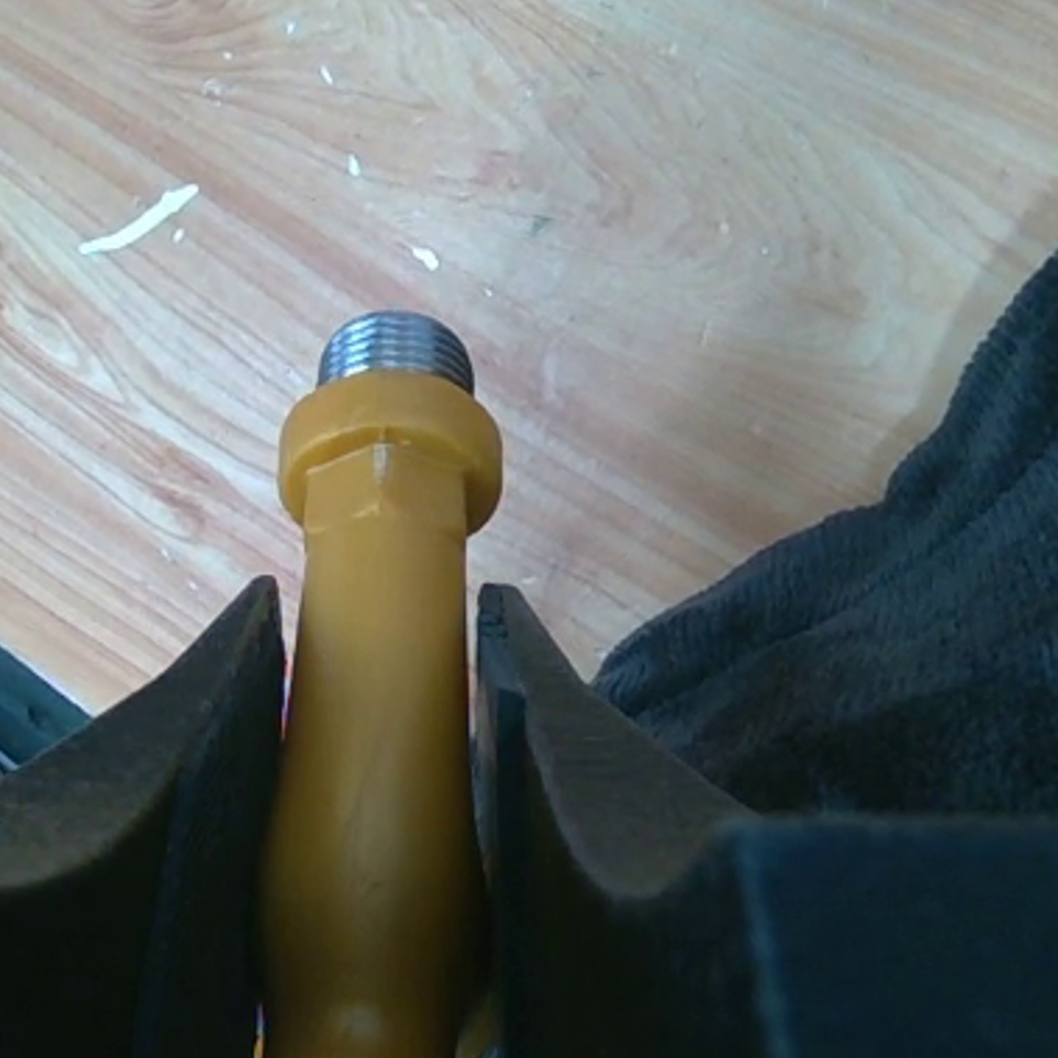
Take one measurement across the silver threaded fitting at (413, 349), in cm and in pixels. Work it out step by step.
True size ≈ 1.8 cm
Opposite edges: (329, 345), (468, 353)
Size in the image = √((468 − 329)² + (353 − 345)²) = 139 px
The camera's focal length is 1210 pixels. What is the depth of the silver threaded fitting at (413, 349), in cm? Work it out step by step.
Distance = focal length × true size / size in the image = 1210 × 1.8 / 139 = 15.7 cm
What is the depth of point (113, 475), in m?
0.29
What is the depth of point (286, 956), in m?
0.10
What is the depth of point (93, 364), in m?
0.29
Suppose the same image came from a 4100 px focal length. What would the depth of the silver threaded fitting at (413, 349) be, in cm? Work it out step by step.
Distance = focal length × true size / size in the image = 4100 × 1.8 / 139 = 53.1 cm
